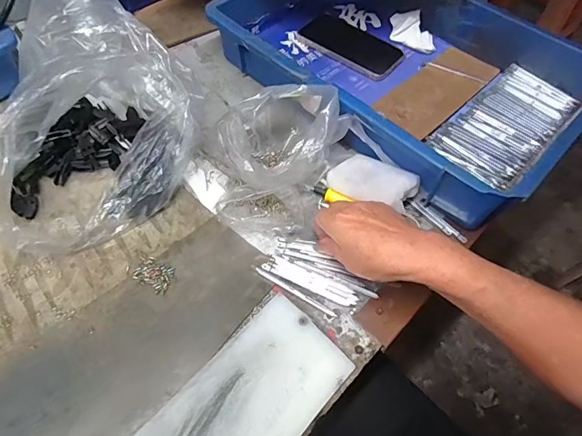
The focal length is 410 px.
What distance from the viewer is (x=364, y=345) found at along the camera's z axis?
372 millimetres

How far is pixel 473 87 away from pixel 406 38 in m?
0.121

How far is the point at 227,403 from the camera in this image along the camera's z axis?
1.094 feet

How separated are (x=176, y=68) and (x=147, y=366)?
0.294 metres

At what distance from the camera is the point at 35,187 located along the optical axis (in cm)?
43.5

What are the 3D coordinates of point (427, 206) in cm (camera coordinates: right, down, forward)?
(14.7, -1.2, 44.7)

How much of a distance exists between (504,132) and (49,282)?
1.736 feet

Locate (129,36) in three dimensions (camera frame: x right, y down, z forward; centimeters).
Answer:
(-16.6, -18.7, 41.1)

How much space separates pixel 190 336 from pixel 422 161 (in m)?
0.272

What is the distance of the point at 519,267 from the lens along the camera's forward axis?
1118mm

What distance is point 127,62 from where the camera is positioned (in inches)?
15.29

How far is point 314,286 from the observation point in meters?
0.394

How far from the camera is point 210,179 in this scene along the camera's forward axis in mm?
457

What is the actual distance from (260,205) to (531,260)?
37.79 inches

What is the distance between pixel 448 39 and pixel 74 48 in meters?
0.488

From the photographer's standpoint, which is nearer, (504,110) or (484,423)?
(504,110)

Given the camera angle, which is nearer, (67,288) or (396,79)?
(67,288)

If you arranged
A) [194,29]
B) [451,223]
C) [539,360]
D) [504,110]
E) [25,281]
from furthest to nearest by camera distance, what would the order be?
[194,29] → [504,110] → [451,223] → [25,281] → [539,360]

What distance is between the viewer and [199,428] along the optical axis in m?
0.323

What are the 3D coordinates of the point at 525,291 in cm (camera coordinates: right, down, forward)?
(17.8, 5.6, 32.0)

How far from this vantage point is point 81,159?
0.445 m

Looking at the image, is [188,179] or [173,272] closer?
[173,272]

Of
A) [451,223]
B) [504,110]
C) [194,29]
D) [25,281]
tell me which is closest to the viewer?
[25,281]
